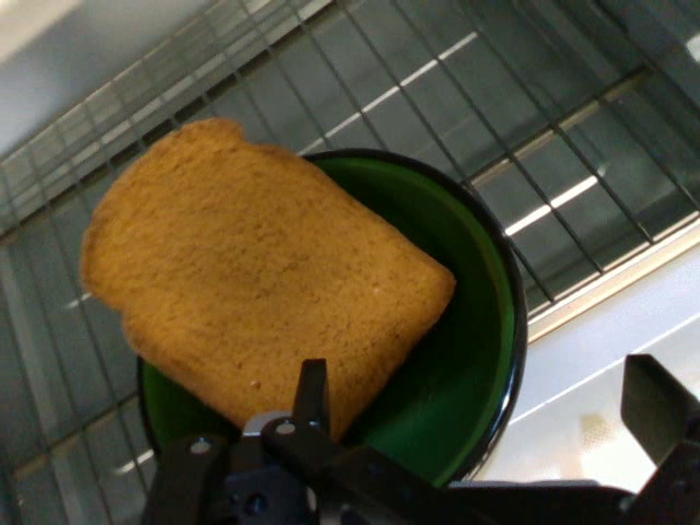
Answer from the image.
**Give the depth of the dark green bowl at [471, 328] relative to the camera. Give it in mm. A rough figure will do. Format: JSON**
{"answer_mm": 254}

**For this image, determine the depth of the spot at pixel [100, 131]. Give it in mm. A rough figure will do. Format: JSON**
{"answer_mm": 420}

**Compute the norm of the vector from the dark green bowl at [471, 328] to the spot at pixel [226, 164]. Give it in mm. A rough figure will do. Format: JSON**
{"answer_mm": 116}

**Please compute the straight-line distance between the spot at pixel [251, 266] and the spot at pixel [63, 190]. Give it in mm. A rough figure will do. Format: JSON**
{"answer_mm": 217}

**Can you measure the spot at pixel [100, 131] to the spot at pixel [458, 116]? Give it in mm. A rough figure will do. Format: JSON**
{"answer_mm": 225}

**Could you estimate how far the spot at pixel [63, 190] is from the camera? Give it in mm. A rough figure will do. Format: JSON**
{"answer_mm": 423}

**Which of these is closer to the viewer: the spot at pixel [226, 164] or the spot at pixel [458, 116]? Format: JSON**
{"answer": "spot at pixel [226, 164]"}

